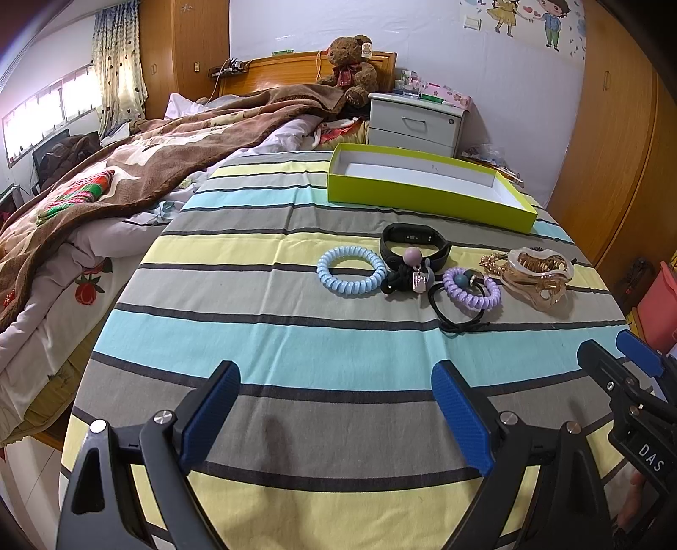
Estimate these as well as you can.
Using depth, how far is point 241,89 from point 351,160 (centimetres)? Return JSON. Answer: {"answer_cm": 189.1}
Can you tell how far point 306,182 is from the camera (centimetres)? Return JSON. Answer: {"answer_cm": 31.5}
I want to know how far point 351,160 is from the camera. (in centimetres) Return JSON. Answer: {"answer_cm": 37.4}
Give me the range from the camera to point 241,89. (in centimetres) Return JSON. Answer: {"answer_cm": 146.9}
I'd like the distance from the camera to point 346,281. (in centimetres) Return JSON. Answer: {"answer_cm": 18.9}
